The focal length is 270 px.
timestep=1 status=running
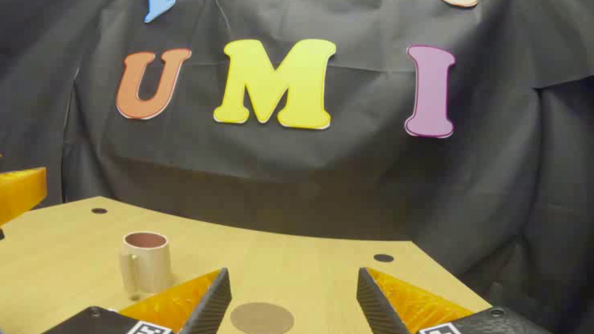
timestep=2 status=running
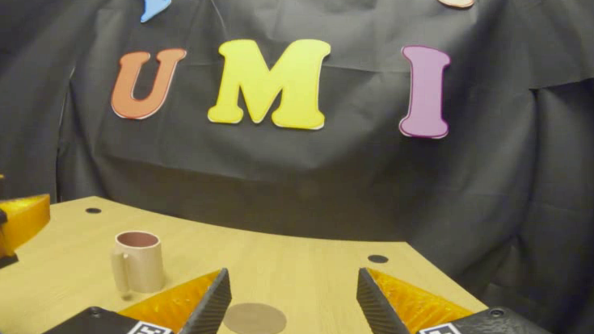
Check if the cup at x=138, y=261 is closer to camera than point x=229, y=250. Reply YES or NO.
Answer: YES
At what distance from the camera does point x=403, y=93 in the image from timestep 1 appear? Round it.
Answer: about 66 centimetres
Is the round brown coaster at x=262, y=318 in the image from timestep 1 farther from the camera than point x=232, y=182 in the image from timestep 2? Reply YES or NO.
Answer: NO
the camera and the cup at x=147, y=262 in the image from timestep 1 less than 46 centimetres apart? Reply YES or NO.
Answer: YES
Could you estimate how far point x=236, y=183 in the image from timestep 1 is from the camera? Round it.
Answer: about 77 centimetres
